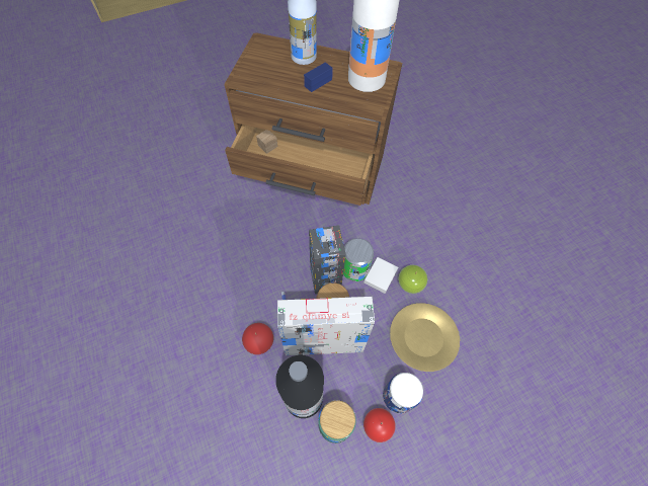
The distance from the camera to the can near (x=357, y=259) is 1.015m.
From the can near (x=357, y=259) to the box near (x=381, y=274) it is 0.112m.
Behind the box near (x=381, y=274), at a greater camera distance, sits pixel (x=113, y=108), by 0.295m.
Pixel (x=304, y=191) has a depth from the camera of 1.032m.
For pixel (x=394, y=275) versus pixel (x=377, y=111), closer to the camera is pixel (x=377, y=111).
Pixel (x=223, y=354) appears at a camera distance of 1.012m.
